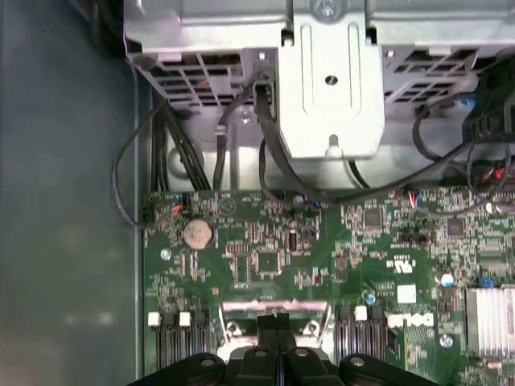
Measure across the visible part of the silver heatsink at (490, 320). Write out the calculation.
True size ≈ 4.5 cm
Edge pixels: (490, 289), (490, 357)
Apparent size = 357 - 289 = 68 px
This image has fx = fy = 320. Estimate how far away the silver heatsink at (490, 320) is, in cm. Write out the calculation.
Distance from the camera = focal length × true size / apparent size = 320 × 4.5 / 68 = 21.2 cm
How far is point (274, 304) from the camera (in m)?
0.223
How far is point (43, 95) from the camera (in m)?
0.132
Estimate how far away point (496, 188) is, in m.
0.210
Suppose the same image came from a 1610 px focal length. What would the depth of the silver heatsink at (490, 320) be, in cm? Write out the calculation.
Distance from the camera = focal length × true size / apparent size = 1610 × 4.5 / 68 = 106.5 cm
